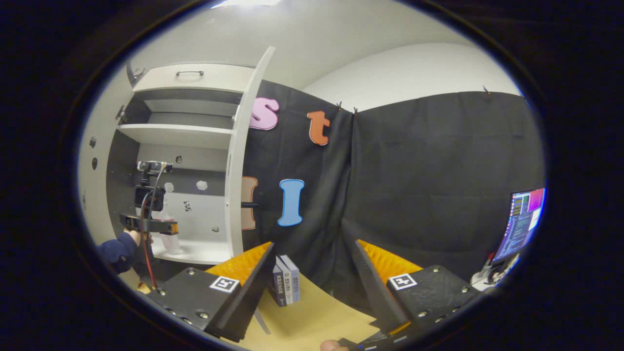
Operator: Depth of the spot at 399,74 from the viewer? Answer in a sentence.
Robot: The spot at 399,74 lies at roughly 975 millimetres from the camera.
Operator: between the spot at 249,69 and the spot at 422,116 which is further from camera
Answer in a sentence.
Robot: In this photo, of the spot at 249,69 and the spot at 422,116, the more distant one is the spot at 422,116.
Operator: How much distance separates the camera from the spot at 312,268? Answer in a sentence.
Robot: The spot at 312,268 sits 960 millimetres from the camera.
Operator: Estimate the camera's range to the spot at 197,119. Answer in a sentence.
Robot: The image puts the spot at 197,119 at a depth of 519 millimetres.
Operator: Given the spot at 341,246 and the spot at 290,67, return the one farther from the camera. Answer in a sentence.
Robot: Between the spot at 341,246 and the spot at 290,67, the object deeper in the scene is the spot at 290,67.
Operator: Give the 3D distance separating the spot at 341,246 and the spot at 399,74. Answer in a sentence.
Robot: distance from the spot at 341,246 to the spot at 399,74 is roughly 1781 millimetres
